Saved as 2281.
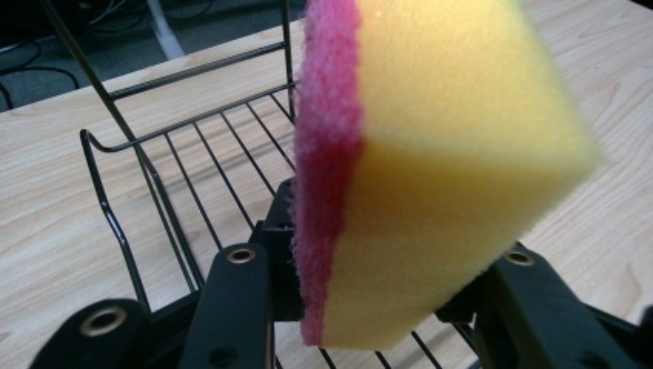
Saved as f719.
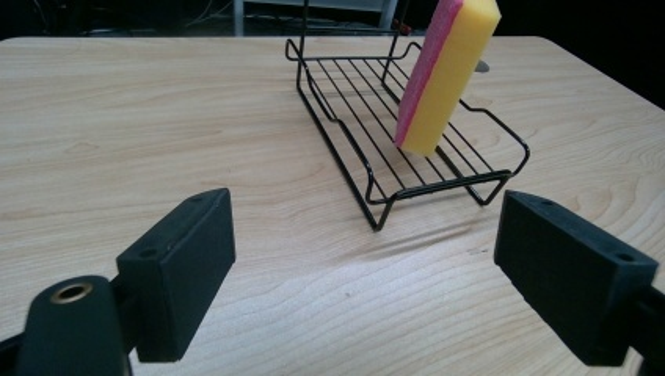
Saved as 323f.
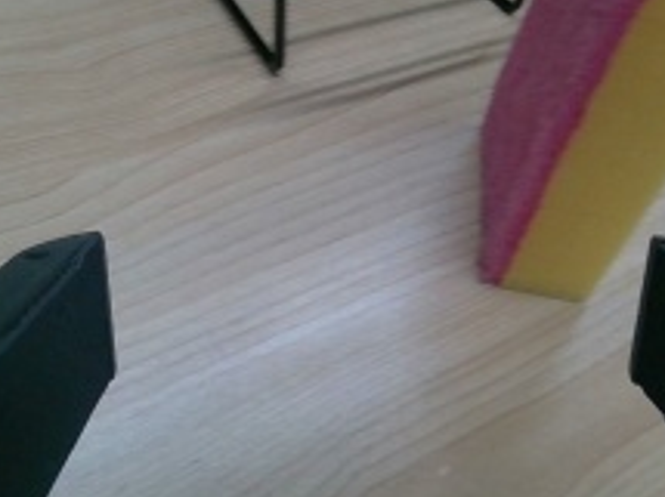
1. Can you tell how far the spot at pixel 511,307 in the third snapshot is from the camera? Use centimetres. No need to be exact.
Approximately 19 cm
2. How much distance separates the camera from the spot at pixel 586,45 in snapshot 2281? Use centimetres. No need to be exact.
Approximately 33 cm
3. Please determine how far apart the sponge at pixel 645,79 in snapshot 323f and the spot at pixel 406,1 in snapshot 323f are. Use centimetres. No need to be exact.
Approximately 16 cm
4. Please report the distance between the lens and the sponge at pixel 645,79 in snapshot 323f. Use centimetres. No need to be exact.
Approximately 13 cm
